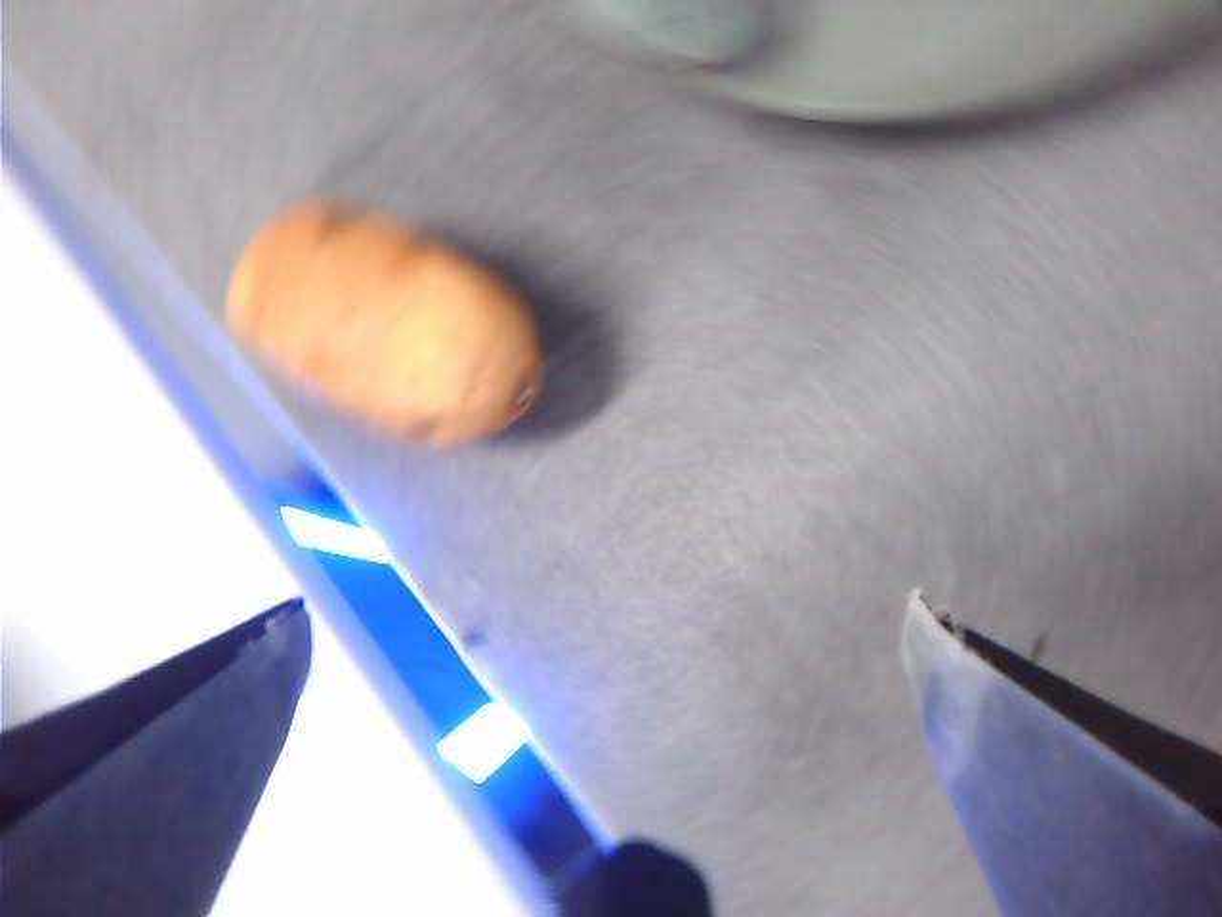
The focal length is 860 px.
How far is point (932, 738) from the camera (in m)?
0.123
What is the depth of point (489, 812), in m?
0.261
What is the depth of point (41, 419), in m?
0.300
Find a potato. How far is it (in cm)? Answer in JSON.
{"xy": [382, 325], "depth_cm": 22.7}
